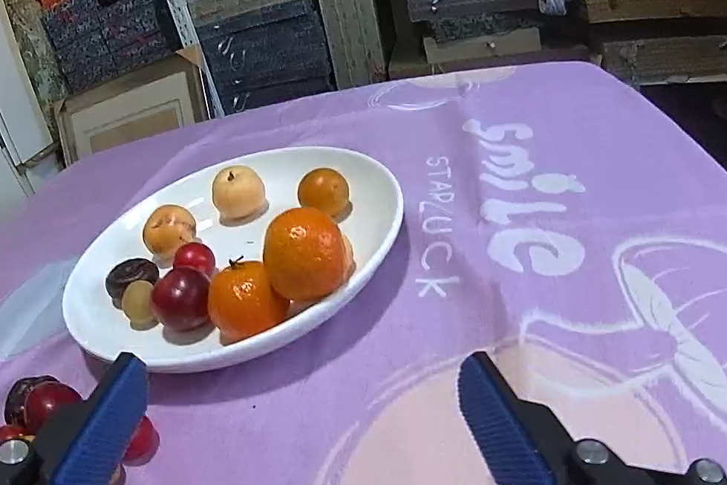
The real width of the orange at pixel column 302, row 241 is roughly 4.2 cm.
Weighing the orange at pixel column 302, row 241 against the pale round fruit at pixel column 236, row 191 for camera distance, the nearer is the orange.
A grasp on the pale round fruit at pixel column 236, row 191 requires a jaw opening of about 4.5 cm.
